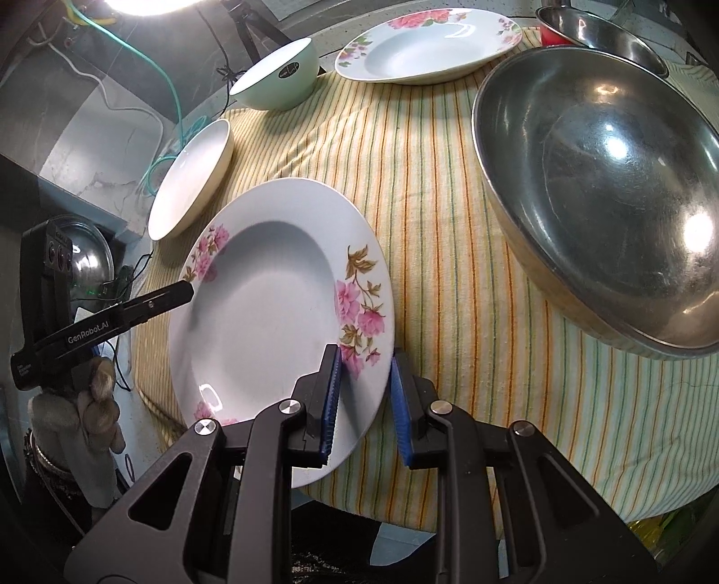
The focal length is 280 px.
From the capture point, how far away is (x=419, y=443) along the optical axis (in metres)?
0.067

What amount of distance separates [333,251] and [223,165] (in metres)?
0.199

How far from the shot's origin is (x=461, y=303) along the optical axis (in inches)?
4.69

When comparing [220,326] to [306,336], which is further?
[220,326]

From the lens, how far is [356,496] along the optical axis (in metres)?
0.112

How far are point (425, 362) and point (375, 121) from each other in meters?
0.165

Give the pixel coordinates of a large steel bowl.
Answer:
[597,188]

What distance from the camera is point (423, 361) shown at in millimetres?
120

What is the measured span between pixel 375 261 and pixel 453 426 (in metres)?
0.072

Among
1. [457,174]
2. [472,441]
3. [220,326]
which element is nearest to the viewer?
[472,441]

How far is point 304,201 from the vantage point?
0.147 meters

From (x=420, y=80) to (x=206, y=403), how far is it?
0.277 metres

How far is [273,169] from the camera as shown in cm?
20.4

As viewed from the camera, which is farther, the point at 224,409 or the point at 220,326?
the point at 220,326

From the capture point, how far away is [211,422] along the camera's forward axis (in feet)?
0.221

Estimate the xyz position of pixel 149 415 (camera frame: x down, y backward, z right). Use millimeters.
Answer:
(166, -247, -270)

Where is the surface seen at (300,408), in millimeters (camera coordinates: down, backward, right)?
(37, -76, -18)

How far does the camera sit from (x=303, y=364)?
14.0cm
